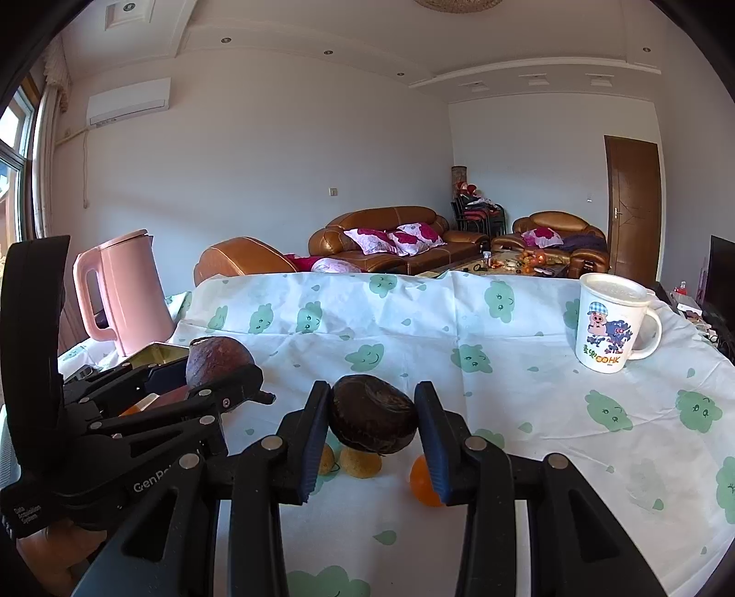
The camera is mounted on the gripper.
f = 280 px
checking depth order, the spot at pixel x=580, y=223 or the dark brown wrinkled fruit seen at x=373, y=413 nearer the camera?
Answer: the dark brown wrinkled fruit seen at x=373, y=413
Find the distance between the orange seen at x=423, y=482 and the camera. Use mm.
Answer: 150 mm
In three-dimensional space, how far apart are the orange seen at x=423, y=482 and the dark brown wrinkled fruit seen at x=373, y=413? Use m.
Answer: 0.089 m
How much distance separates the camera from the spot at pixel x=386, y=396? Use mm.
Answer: 107 mm
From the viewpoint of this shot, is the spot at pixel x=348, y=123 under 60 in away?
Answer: no
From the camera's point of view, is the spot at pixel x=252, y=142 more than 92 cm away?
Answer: yes
